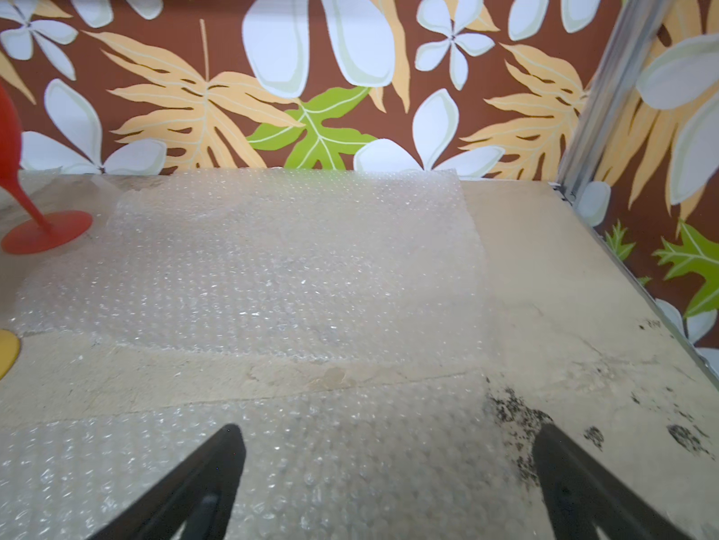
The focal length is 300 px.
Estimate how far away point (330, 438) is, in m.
0.190
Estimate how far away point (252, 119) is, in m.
0.427
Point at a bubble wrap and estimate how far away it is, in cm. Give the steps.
Position in the image: (315, 265)
Edges: (48, 260), (483, 268)
Size in pixels = sqrt((483 - 48)^2 + (268 - 260)^2) = 435 px
True size ≈ 43.1 cm
Distance = focal length * true size / size in pixels = 300 * 43.1 / 435 = 29.7 cm
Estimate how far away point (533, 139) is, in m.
0.454
